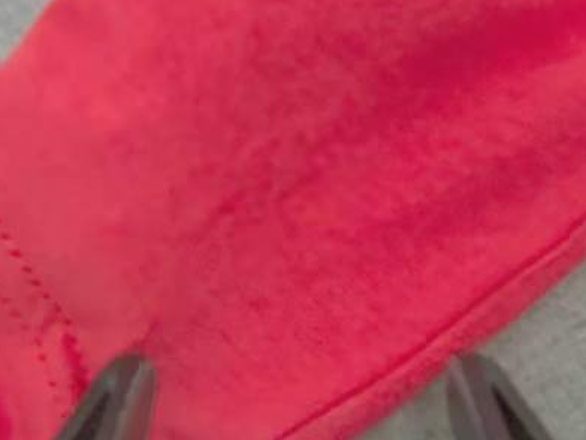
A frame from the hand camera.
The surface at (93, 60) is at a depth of 11.3 cm.
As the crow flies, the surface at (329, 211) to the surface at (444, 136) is 2.3 cm.
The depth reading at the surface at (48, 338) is 10.1 cm.
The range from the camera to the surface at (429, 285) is 11.0 cm.
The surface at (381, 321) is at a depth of 10.8 cm.
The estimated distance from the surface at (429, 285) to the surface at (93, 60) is 6.1 cm.
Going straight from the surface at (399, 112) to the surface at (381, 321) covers 3.4 cm.
